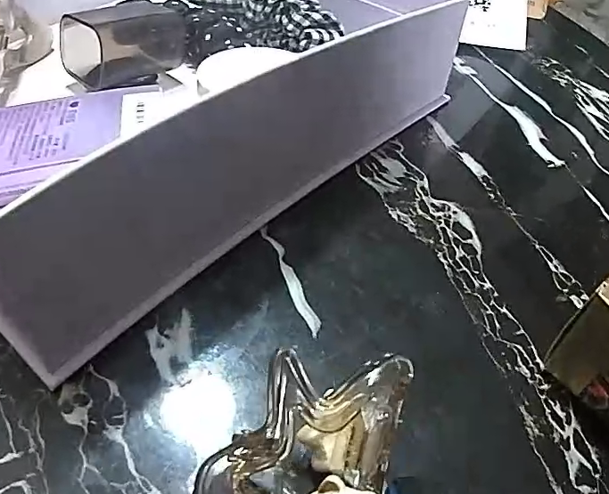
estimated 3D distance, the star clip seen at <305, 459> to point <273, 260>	3.1 in.
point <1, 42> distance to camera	8.7 in.
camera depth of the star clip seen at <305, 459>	4.3 in.
